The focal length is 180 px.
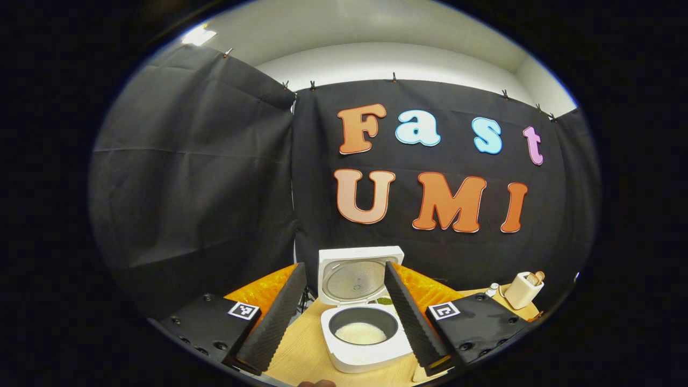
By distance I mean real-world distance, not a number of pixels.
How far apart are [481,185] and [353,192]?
2.277ft

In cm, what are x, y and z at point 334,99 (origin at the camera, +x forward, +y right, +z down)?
(93.4, -5.8, -70.0)

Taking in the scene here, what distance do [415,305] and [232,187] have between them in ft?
2.514

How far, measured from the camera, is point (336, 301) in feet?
1.470

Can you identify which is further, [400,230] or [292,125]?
[292,125]

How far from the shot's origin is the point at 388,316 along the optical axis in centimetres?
40.4

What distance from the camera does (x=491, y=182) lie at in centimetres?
64.8

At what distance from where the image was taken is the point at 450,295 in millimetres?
80

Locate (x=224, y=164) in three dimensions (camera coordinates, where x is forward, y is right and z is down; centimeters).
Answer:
(58.5, -49.4, -15.1)

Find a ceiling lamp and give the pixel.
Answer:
(199, 36)

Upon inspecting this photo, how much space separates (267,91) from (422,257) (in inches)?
53.59

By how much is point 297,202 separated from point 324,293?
710 millimetres

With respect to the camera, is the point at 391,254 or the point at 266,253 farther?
the point at 266,253

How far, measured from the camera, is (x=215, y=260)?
1.682ft

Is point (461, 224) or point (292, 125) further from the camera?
point (292, 125)

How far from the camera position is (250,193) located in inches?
28.80

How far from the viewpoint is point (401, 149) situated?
80.6cm

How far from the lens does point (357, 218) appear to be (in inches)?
35.43
